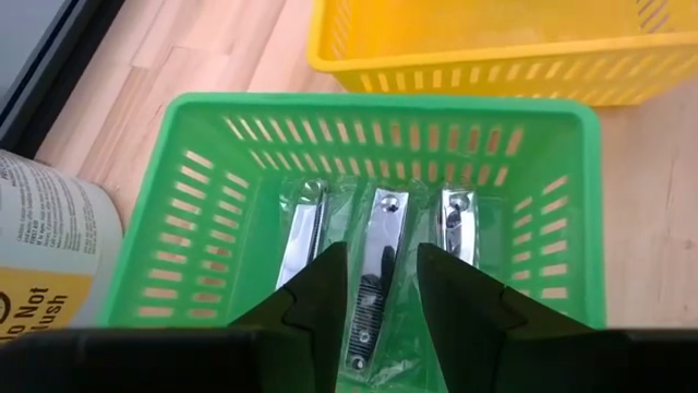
Input: Tell me how the hand must move, in its own frame, to be at the yellow bin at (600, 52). Report lengths in inches.
Output: right: 2.8 in / up: 2.4 in / forward: 1.1 in
